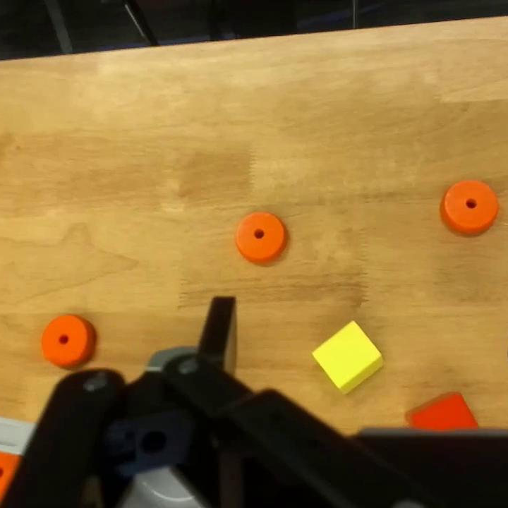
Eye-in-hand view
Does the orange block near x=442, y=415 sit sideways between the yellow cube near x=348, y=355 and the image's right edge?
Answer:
yes
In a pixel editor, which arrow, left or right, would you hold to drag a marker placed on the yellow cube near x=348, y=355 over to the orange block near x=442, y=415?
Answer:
right
